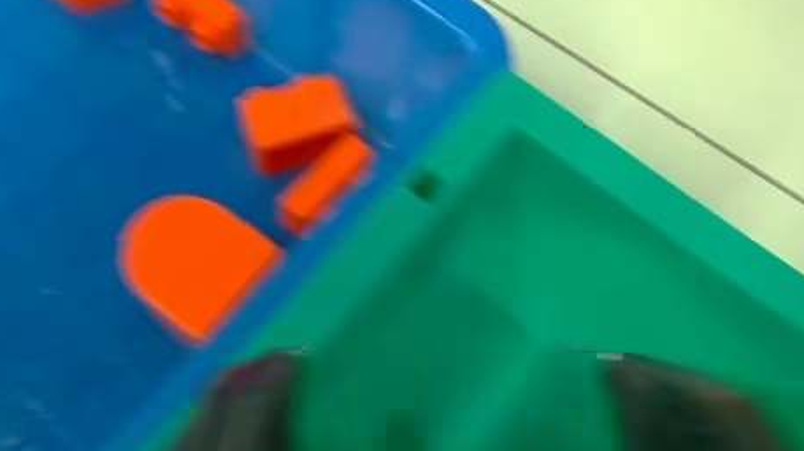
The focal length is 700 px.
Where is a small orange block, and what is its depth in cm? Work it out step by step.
Location: (192, 258)
Edges: (147, 303), (230, 214)
Span in pixels = sqrt((230 - 147)**2 + (303 - 214)**2) = 122 px
Real span ~ 3.2 cm
Distance = focal length * real span / span in pixels = 700 * 3.2 / 122 = 18.4 cm
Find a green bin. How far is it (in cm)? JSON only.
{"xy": [527, 253], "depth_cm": 16.6}
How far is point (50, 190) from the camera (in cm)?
20.9
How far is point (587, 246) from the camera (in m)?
0.15
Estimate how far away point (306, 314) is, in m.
0.13
